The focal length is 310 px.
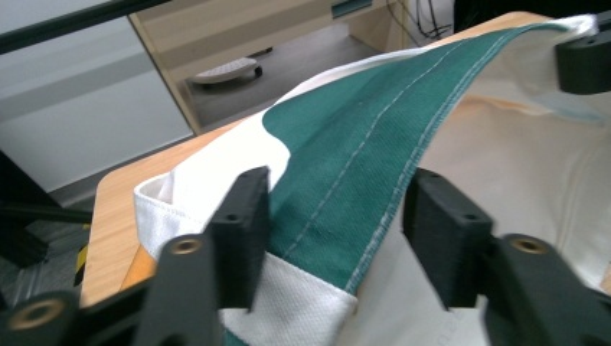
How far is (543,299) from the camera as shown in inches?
2.03

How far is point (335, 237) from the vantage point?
8.9 cm

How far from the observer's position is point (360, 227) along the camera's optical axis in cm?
8.8

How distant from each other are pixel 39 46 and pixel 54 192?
636mm

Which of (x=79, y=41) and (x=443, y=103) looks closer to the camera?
(x=443, y=103)

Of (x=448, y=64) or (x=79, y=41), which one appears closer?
(x=448, y=64)

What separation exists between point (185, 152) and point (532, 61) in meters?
0.438

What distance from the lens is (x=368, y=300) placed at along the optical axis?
219 mm

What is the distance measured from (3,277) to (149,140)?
2.408 feet

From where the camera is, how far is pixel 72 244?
4.037 feet

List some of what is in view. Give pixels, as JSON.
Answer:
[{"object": "green band", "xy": [360, 173]}]

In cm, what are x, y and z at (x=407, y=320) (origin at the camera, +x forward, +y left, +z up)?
(22.2, -7.2, -10.5)

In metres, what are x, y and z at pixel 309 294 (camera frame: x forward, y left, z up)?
(0.082, -0.001, -0.032)

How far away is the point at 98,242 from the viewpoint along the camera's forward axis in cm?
37.3

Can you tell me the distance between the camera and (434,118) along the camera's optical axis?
97 millimetres

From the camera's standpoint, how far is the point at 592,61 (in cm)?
11.3

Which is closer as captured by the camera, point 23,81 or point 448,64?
point 448,64

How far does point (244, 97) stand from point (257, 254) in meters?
1.809
